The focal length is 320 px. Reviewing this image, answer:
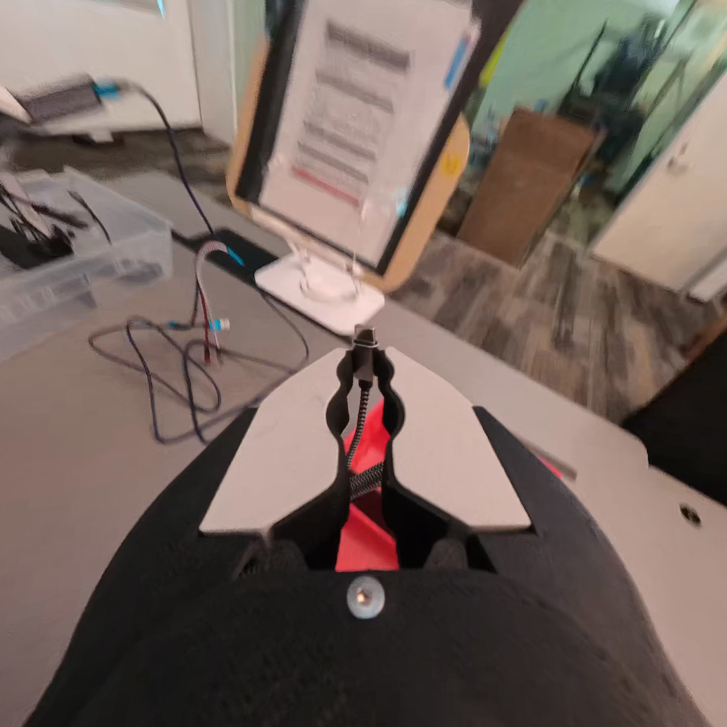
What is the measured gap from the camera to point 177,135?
2938 mm

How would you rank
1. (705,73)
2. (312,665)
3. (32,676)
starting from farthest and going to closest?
(705,73) → (32,676) → (312,665)

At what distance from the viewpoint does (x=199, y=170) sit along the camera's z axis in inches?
101.81

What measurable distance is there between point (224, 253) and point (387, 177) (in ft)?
1.262

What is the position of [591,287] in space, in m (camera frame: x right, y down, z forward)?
(2.002, -0.660, 2.807)

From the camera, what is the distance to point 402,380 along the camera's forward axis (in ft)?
0.354

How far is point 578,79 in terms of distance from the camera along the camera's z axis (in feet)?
12.841

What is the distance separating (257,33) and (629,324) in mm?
3842

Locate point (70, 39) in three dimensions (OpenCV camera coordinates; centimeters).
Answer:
(-187.3, -207.1, 217.9)

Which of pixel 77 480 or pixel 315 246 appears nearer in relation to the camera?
pixel 77 480

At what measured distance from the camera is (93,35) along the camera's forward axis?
2.259 m

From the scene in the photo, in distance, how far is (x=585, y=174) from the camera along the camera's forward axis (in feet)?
15.162

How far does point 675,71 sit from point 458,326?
12.842 ft

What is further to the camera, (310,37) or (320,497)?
(310,37)

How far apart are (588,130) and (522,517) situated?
2757mm

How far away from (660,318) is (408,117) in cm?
334.8

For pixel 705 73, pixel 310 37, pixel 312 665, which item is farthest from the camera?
pixel 705 73

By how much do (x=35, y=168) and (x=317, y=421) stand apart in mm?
3048

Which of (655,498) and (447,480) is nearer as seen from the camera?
(447,480)

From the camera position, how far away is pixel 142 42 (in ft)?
8.177

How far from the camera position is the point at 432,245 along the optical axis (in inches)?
103.43

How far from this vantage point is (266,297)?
0.604m

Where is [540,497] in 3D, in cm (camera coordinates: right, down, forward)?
(3.8, 2.9, 6.8)
